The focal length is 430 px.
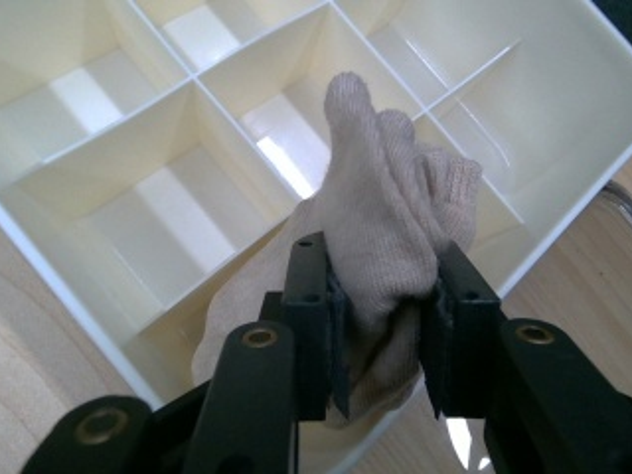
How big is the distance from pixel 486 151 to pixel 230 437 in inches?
8.10

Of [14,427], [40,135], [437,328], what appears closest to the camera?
[437,328]

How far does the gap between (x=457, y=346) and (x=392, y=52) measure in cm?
19.0

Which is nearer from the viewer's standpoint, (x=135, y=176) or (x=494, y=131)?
(x=135, y=176)

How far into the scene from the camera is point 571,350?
60 millimetres

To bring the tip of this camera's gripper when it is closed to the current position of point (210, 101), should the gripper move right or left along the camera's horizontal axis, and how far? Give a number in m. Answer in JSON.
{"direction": "left", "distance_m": 0.049}

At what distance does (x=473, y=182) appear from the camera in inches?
3.78

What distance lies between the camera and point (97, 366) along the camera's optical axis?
0.540ft

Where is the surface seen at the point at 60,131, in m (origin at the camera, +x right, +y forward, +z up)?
(-0.105, 0.180, 0.044)

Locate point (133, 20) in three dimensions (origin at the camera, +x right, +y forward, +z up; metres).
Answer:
(-0.066, 0.157, 0.078)

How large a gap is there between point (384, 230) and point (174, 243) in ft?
0.395

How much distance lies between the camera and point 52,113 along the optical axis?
7.12 inches

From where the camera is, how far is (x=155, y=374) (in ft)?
0.393

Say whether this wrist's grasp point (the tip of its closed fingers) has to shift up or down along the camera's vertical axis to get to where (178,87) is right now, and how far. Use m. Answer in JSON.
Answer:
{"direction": "up", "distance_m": 0.056}

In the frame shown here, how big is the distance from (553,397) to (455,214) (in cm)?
4.9

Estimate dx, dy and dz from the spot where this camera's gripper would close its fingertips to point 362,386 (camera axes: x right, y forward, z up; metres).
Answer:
(-0.004, -0.025, -0.024)

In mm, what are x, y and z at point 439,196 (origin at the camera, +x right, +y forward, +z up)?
(27, 93, 9)

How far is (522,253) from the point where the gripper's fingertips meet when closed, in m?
0.055

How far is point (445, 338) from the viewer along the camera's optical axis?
0.071 metres

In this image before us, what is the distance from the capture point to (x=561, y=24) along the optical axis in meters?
0.165

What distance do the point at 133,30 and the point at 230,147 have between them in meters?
0.057

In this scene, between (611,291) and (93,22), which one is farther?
(611,291)

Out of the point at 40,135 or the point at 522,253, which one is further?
the point at 40,135

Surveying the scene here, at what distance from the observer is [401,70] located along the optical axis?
220 millimetres

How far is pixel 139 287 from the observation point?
0.170m

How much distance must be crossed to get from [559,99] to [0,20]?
21.8 cm

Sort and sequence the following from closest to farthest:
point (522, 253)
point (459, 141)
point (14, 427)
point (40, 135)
point (522, 253)
point (14, 427)
point (40, 135)
point (459, 141)
